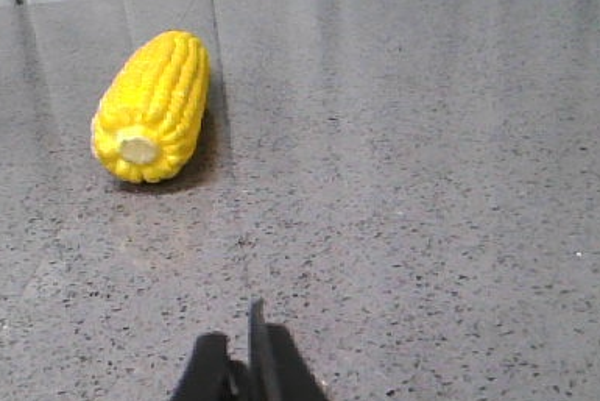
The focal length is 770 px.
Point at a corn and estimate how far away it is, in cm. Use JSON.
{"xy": [147, 120], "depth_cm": 35.0}
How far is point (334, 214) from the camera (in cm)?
32.9
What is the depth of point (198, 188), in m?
0.37
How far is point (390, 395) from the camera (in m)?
0.23
